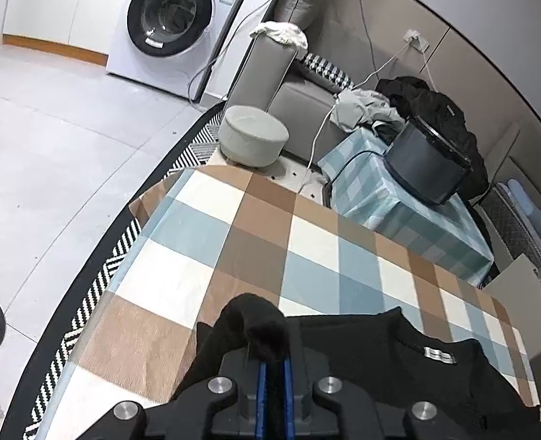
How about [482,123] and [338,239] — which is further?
[482,123]

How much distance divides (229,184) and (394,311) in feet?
0.880

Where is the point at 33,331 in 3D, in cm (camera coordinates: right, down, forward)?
(-61.8, 27.2, 57.9)

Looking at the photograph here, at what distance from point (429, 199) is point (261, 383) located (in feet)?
3.645

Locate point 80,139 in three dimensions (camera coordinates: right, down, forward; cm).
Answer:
(-88.1, -39.5, 120.2)

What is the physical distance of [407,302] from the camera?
0.397 metres

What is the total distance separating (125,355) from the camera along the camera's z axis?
19.8cm

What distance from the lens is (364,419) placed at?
0.060 m

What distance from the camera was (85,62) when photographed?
178.0 cm

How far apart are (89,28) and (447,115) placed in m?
2.447

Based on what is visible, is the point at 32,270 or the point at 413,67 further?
the point at 413,67

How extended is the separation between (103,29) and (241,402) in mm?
2382

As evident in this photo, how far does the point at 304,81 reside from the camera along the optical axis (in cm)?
162.1

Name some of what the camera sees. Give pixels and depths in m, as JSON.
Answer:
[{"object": "checked table", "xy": [264, 231], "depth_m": 0.367}, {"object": "washing machine", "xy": [180, 20], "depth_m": 1.573}, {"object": "black garment", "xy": [407, 370], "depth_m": 0.298}]

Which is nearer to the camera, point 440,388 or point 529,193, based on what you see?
point 440,388

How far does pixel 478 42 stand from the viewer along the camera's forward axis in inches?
67.47

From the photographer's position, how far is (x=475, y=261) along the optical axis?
104.9 cm

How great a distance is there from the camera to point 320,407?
7.0 cm
